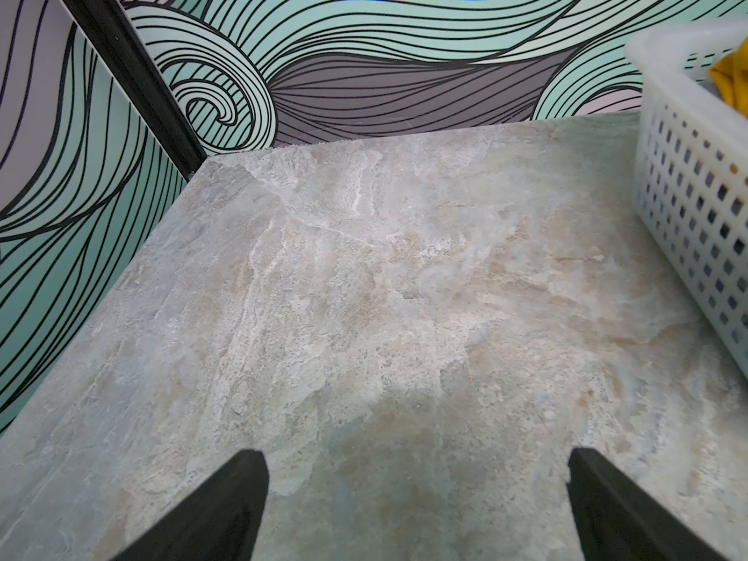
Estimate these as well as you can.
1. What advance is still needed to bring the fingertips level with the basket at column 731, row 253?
about 74 millimetres
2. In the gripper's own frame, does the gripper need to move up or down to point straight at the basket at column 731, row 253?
up
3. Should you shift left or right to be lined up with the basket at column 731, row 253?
right
